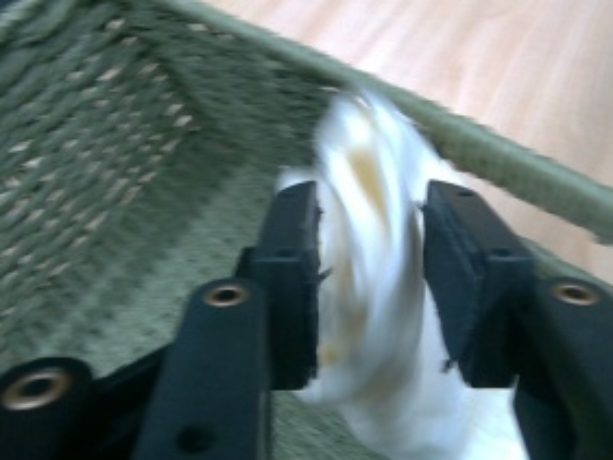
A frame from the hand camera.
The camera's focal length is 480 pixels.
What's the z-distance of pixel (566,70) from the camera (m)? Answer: About 0.266m
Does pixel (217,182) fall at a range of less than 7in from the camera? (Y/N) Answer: N
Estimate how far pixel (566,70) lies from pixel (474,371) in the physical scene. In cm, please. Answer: About 25.3cm
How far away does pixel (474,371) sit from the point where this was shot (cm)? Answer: About 8.0cm
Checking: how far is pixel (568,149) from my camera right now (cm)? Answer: About 24.6cm
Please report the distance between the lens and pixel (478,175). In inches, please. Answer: About 5.0in
